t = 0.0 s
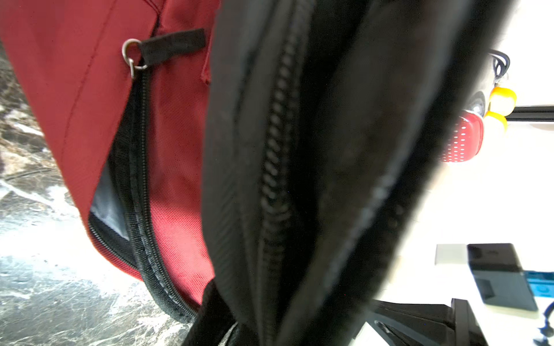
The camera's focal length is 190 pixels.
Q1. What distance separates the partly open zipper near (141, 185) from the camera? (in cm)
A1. Around 11.1 centimetres

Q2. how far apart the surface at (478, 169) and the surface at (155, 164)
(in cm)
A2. Around 87.5 centimetres

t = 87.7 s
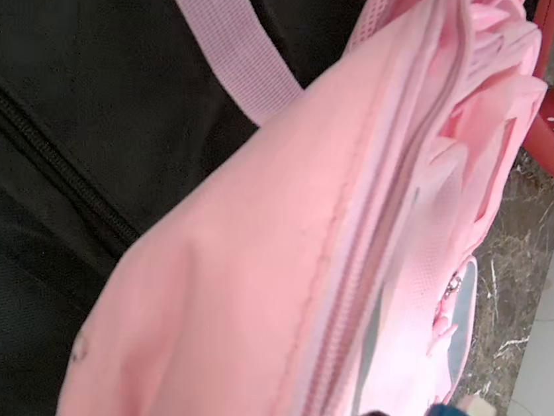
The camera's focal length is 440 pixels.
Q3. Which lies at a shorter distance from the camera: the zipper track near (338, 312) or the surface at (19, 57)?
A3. The zipper track near (338, 312)

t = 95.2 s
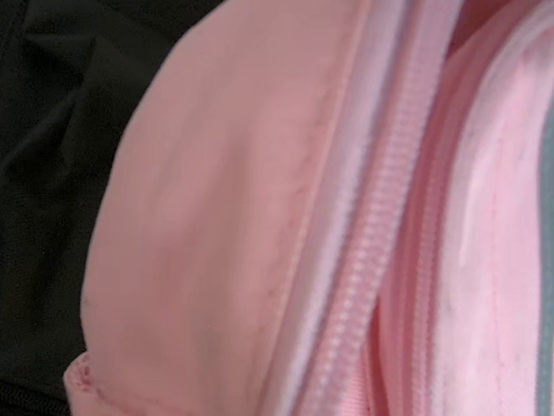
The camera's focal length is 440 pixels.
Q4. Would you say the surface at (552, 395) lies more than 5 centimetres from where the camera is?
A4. Yes

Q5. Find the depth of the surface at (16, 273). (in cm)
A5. Around 15.5 centimetres

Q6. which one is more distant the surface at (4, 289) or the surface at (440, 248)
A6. The surface at (4, 289)

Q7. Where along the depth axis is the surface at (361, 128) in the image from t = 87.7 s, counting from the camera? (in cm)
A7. Around 9.1 centimetres

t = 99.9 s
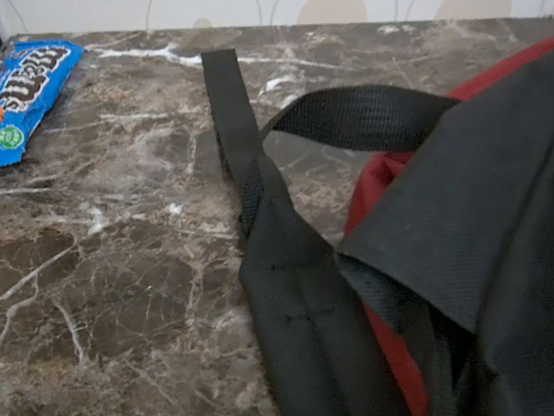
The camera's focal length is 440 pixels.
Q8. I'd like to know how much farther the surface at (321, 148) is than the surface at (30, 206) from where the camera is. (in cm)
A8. Around 4.8 centimetres

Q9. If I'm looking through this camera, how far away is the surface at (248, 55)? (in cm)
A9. Around 36.0 centimetres

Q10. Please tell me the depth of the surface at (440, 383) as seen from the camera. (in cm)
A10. Around 12.6 centimetres

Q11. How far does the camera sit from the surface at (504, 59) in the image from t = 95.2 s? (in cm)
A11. Around 8.9 centimetres

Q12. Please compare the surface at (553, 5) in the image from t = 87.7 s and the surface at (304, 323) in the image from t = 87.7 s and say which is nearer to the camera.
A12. The surface at (304, 323) in the image from t = 87.7 s

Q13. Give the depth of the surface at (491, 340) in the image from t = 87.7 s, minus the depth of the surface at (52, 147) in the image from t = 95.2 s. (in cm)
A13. 46.4 centimetres

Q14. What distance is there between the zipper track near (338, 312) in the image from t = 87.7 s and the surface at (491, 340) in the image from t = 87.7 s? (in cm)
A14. Around 62.5 centimetres

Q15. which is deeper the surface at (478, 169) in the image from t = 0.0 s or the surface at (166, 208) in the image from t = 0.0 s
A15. The surface at (478, 169) in the image from t = 0.0 s

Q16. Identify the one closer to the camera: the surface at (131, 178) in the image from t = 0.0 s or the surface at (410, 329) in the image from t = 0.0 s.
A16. The surface at (131, 178) in the image from t = 0.0 s

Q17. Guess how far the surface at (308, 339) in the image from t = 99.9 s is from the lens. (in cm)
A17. Around 18.5 centimetres

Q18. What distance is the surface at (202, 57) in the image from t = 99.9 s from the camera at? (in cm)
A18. Around 35.4 centimetres

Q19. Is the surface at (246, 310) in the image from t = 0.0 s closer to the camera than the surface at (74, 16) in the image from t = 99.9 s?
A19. Yes

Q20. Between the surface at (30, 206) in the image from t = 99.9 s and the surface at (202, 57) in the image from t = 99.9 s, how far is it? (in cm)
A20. Around 17.6 centimetres

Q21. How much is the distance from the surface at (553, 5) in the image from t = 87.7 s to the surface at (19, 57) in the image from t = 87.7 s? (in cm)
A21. Around 51.9 centimetres

